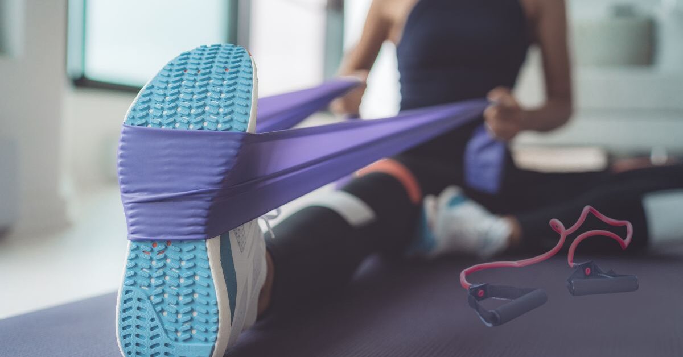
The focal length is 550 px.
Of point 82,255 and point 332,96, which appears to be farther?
point 82,255

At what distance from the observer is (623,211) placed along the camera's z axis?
1015mm

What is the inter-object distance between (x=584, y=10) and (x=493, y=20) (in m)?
2.95

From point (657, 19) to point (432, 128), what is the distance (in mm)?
3151

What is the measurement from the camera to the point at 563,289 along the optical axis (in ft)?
2.00

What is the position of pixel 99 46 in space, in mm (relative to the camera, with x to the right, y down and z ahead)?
(-1075, -585, 2443)

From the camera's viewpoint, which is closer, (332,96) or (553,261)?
(553,261)

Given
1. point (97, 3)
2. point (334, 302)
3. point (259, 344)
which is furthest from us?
point (97, 3)

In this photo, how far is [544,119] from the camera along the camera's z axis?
3.92 ft

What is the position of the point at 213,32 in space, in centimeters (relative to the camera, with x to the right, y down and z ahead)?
(-71, -82, 308)

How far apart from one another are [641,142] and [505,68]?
209 centimetres

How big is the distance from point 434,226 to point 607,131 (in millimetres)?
2389

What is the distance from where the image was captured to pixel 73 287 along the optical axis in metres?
0.89

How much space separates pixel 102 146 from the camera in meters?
2.41

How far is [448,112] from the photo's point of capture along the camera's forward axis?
0.85 meters

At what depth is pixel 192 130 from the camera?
48cm

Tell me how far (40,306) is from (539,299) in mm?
666

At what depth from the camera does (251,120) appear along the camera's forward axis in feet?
1.63

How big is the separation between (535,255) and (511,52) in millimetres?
458

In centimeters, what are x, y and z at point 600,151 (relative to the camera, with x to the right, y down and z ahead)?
(138, -14, 295)

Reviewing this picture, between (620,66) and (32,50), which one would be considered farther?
(620,66)

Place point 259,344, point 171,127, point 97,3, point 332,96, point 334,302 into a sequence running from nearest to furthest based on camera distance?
point 171,127, point 259,344, point 334,302, point 332,96, point 97,3

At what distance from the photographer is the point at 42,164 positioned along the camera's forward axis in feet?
4.59
